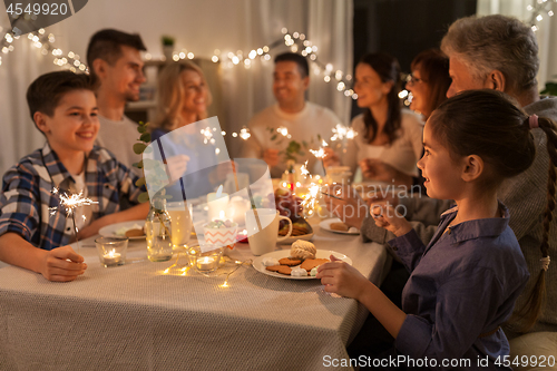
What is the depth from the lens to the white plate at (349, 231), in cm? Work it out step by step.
Edge pixels: (319, 224), (359, 230)
Real span across the line of sight: about 15.4 cm
Span in pixels = sqrt((359 - 319)^2 + (230 - 224)^2) = 40 px
Focal length: about 430 px
Distance = focal length * real span / span in pixels = 430 * 15.4 / 40 = 165.6 cm
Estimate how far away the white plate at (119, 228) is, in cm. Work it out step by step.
Edge pixels: (98, 231), (143, 228)
Real span across the line of sight: about 16.0 cm
Span in pixels = sqrt((143 - 98)^2 + (231 - 228)^2) = 45 px
Distance = focal length * real span / span in pixels = 430 * 16.0 / 45 = 152.9 cm
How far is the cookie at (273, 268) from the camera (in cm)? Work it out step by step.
Edge pixels: (265, 268), (279, 268)
Real span across the line of sight: about 3.6 cm
Span in pixels = 279 - 265 = 14 px
Distance = focal length * real span / span in pixels = 430 * 3.6 / 14 = 110.6 cm
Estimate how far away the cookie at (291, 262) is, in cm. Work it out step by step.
Edge pixels: (278, 260), (301, 263)
Real span across the line of sight: about 6.1 cm
Span in pixels = sqrt((301 - 278)^2 + (263 - 260)^2) = 23 px
Distance = focal length * real span / span in pixels = 430 * 6.1 / 23 = 114.0 cm
